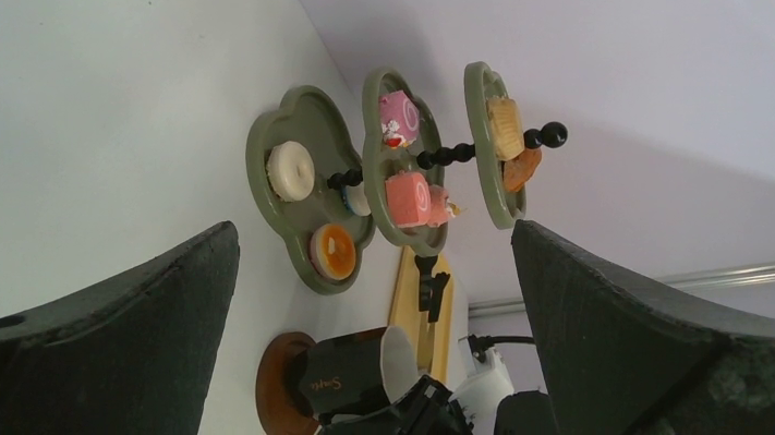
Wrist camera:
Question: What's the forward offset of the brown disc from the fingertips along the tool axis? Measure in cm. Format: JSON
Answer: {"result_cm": 2.9}

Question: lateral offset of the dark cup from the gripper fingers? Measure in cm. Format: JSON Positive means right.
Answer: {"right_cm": -2.2}

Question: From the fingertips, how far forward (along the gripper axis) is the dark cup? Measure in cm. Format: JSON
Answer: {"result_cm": 4.9}

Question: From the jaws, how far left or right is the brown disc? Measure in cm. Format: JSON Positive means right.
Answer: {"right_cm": -9.5}

